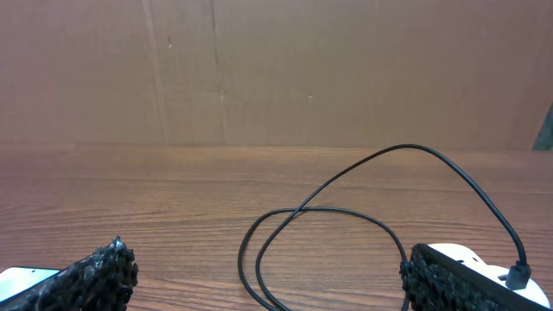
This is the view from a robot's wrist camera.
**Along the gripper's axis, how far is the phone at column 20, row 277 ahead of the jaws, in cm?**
15.3 cm

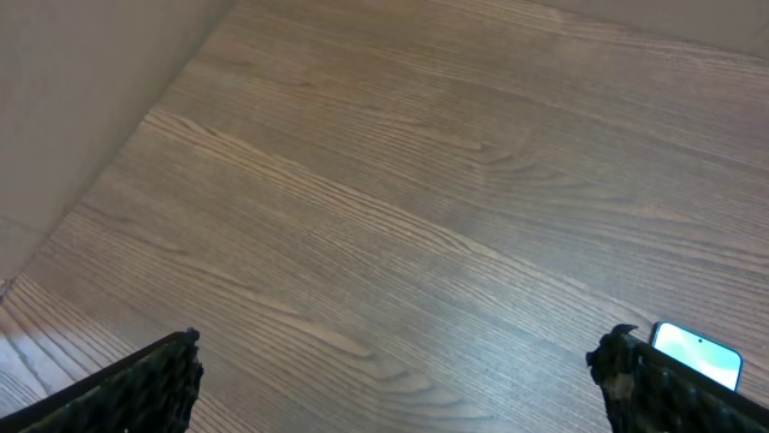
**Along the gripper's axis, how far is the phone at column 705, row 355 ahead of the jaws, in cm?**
21.0 cm

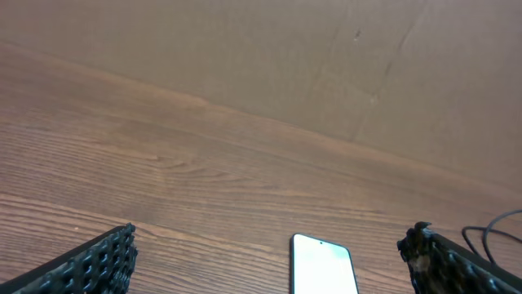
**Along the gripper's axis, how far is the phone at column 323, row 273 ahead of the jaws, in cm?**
13.0 cm

